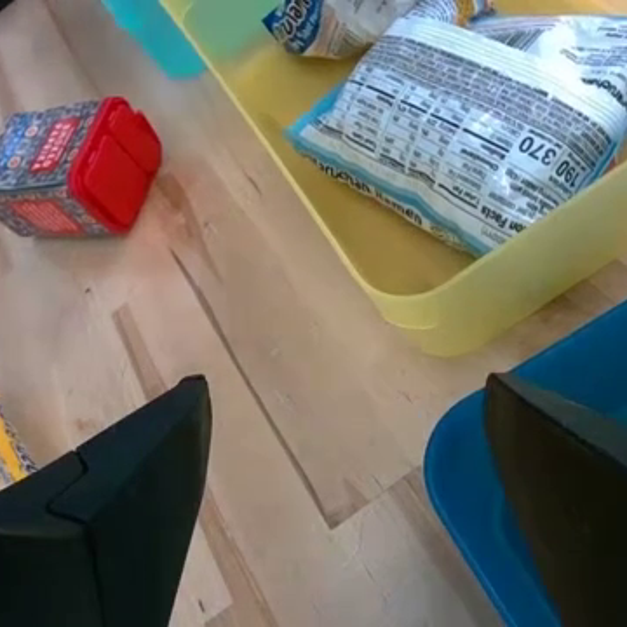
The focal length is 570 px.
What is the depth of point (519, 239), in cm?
15.5
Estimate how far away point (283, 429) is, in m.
0.23
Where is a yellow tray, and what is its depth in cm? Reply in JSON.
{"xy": [451, 296], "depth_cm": 16.2}
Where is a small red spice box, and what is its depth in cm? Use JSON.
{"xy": [75, 155], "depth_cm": 28.6}
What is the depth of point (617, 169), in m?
0.15
